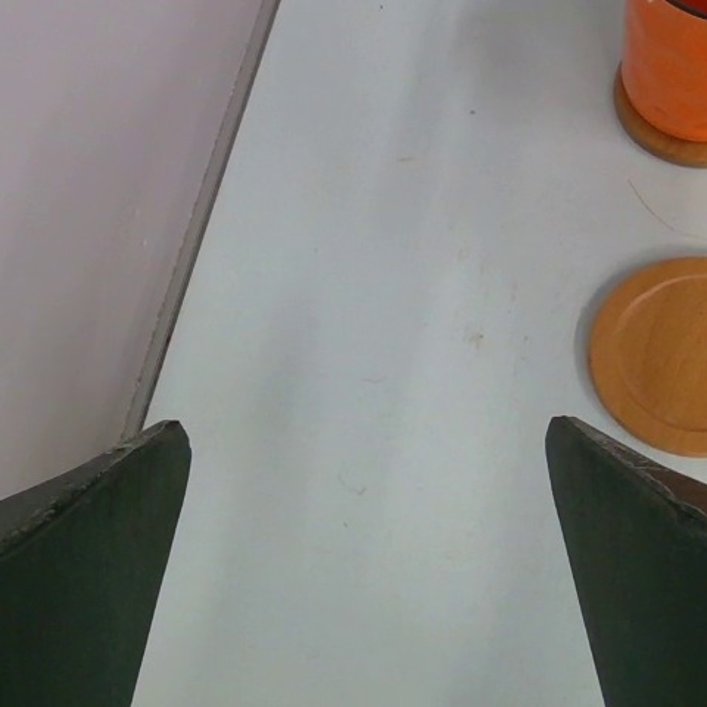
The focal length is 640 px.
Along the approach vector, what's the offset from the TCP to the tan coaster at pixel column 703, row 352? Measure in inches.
3.7
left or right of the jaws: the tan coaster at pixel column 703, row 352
right
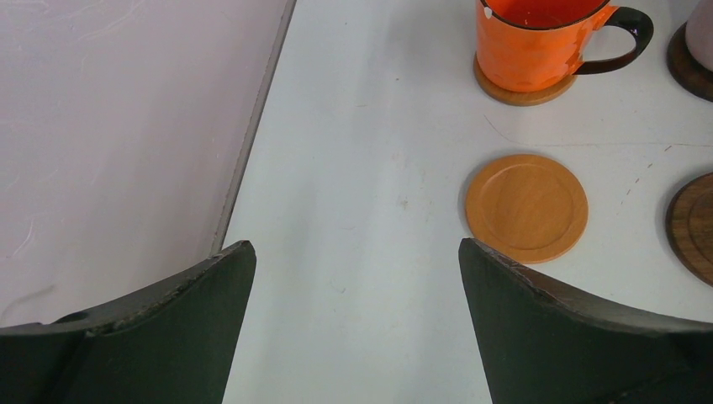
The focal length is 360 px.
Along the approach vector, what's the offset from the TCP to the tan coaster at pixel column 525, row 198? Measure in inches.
4.2
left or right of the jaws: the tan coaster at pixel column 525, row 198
right
